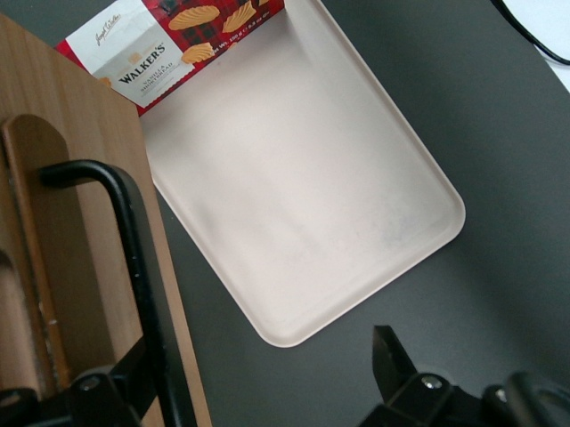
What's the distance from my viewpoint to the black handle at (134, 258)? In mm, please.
approx. 121 mm
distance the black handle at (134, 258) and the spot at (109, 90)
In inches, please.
approx. 5.7 in
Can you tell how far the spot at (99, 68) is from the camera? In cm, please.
approx. 29.4 cm
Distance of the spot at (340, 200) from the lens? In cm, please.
approx. 38.6 cm
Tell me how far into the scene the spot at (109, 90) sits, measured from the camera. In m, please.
approx. 0.215 m
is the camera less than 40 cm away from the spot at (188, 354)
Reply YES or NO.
YES
